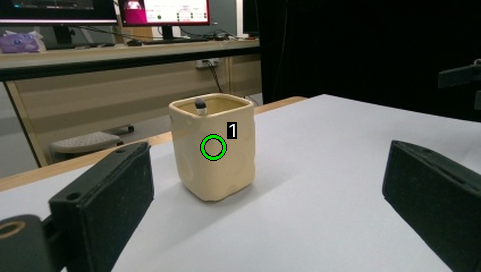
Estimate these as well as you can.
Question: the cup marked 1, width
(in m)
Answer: 0.097 metres.

